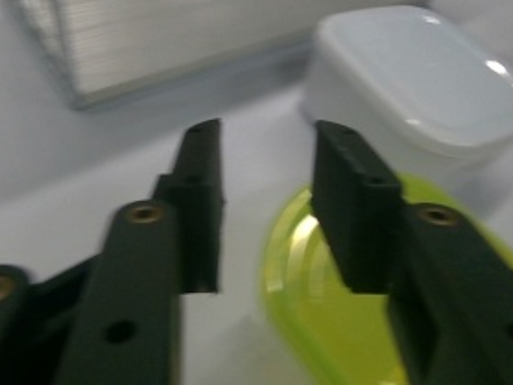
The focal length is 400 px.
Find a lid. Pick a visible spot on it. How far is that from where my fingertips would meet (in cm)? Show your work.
Where the fingertips would meet: at (277, 171), depth ≈ 11.2 cm
Lid: at (453, 96), depth ≈ 22.9 cm
Ahead = object depth − fingertip depth = 22.9 − 11.2 = 11.7 cm
Right of the fingertips ≈ 11.1 cm
Down from the fingertips ≈ -4.1 cm
Total distance = √(ahead² + right² + down²) = √(11.7² + 11.1² + (-4.1)²) = 16.6 cm
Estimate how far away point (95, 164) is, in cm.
22.9
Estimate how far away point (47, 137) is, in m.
0.24
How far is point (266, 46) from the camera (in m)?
0.32
